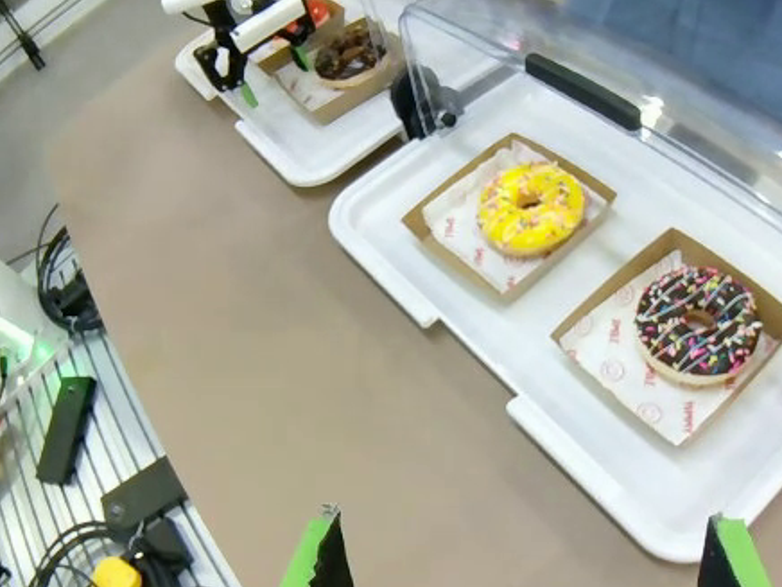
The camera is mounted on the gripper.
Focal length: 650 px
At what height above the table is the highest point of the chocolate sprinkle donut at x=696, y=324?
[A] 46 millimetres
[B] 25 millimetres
A
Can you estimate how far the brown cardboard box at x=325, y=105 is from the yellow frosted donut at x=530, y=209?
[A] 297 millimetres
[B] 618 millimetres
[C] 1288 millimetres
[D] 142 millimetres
A
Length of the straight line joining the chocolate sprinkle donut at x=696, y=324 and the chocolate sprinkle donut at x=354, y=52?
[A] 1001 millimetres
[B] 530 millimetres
B
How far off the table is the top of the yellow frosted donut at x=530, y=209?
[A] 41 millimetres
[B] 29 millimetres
A
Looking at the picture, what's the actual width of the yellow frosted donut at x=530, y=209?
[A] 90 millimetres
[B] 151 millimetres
A
